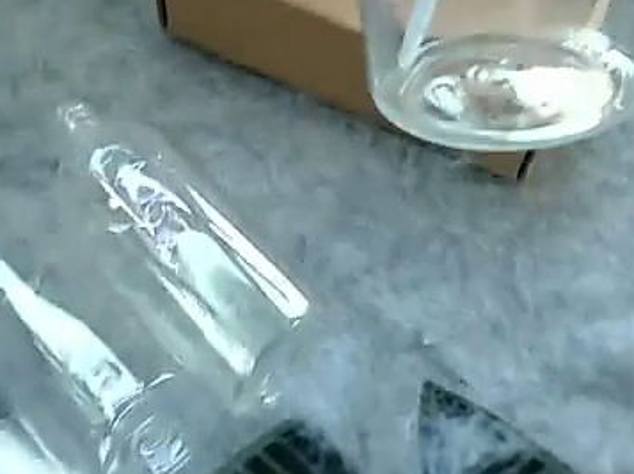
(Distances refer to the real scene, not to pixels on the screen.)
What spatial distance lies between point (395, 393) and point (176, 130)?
126mm

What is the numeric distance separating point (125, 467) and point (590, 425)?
0.135 m

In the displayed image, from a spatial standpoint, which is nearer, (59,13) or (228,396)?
(228,396)

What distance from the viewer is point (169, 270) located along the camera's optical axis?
0.257 m

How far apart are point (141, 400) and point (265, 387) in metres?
0.035

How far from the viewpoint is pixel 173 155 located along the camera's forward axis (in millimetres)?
287

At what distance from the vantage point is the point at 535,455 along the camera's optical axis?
108mm

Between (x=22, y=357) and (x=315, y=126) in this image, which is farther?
(x=315, y=126)

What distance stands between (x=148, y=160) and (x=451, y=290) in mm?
113

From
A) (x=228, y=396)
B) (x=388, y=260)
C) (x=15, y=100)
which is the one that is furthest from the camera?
(x=15, y=100)

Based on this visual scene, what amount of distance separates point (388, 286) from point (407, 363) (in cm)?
2.9

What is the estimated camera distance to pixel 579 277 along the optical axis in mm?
266

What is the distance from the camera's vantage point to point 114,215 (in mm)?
272

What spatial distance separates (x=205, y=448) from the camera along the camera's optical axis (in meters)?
0.224

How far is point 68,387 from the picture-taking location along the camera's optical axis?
235 mm

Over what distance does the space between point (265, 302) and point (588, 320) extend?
106mm

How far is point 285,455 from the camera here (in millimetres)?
114

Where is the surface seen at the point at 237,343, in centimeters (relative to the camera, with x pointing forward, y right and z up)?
(24.3, -2.4, -3.2)

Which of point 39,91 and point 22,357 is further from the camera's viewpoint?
point 39,91

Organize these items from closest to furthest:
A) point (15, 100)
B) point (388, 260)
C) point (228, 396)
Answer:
point (228, 396) → point (388, 260) → point (15, 100)

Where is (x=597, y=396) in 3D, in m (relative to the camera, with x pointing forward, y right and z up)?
(0.239, 0.087, -0.049)

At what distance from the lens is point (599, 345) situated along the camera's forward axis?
0.821 feet

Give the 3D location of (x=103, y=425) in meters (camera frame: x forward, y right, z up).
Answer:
(0.228, -0.059, -0.052)
